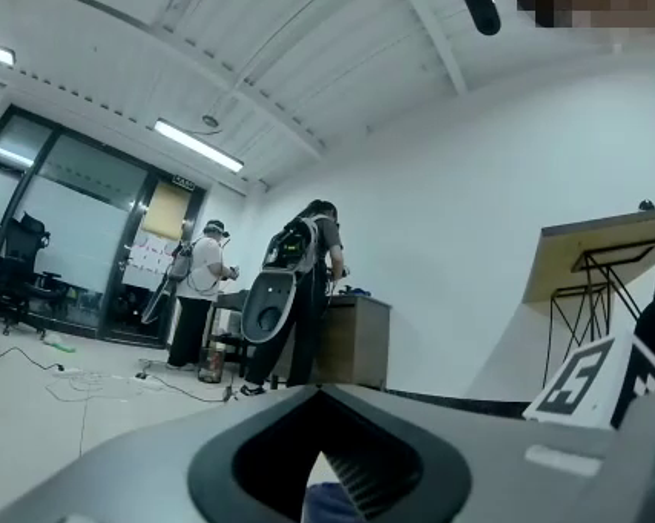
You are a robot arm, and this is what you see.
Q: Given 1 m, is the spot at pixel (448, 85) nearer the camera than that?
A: no
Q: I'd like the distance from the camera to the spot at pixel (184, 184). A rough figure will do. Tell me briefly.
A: Depth: 3.2 m.
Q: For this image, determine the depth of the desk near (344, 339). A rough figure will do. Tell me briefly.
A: 1.4 m or so.
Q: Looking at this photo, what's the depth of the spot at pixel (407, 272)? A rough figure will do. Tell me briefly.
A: It's about 1.7 m away.
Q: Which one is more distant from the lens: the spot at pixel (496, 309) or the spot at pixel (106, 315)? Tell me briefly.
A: The spot at pixel (106, 315) is farther.
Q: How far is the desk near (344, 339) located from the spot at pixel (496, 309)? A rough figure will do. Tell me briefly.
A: Roughly 1.0 m in a straight line.
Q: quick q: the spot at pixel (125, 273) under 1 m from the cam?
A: no
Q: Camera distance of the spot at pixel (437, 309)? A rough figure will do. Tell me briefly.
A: I'd say 1.5 m.
